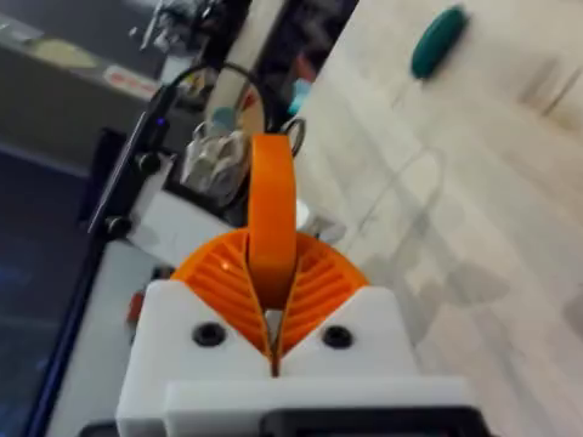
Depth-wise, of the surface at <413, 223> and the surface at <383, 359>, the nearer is the surface at <383, 359>.
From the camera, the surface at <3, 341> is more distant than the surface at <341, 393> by 1901 mm.
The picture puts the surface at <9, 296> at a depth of 2153 mm.
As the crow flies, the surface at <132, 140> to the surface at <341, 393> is 328 mm.
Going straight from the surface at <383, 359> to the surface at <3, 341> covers 2390 mm.
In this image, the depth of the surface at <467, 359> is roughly 374 mm.
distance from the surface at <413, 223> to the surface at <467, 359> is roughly 161 mm
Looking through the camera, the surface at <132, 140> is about 370 mm away.
